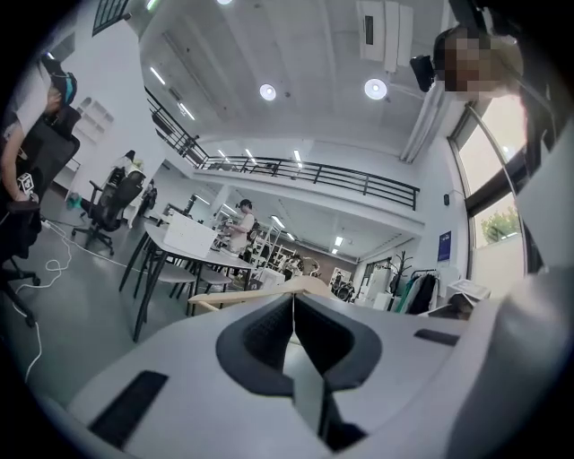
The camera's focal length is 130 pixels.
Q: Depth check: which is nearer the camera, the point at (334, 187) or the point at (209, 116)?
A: point at (334, 187)
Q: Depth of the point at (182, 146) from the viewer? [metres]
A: 4.09
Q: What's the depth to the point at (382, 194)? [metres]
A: 3.03
